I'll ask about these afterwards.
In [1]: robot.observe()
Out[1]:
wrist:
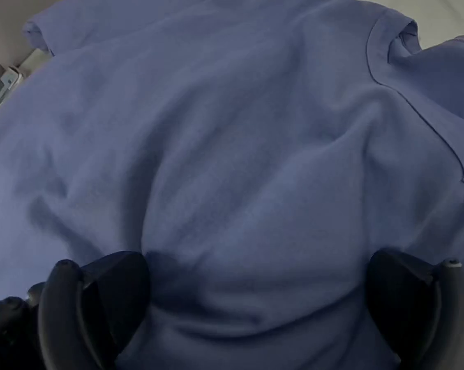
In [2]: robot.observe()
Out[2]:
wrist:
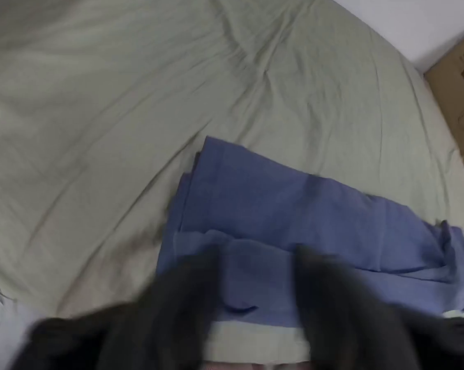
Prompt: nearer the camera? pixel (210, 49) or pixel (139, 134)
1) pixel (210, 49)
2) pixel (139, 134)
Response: 2)

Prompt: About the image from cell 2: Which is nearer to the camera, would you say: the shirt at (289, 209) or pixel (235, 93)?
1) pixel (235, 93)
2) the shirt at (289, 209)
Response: 2)

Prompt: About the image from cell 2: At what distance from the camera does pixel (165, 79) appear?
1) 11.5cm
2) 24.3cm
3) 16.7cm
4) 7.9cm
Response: 2)

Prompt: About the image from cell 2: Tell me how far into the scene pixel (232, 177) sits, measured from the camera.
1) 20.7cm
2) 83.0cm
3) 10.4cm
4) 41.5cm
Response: 1)

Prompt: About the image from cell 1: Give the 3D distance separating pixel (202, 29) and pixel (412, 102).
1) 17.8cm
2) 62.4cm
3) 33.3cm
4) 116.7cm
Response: 1)

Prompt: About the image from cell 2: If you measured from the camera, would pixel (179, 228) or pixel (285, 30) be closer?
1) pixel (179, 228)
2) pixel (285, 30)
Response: 1)

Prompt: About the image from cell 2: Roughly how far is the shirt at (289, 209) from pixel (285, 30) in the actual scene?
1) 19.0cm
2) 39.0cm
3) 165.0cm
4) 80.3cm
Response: 2)

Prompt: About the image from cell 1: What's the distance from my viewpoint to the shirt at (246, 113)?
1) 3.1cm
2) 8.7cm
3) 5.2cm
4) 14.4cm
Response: 4)

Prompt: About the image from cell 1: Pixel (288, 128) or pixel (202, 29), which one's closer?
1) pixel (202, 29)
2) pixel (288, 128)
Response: 2)

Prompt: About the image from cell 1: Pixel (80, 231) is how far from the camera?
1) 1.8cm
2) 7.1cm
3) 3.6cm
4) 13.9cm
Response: 4)

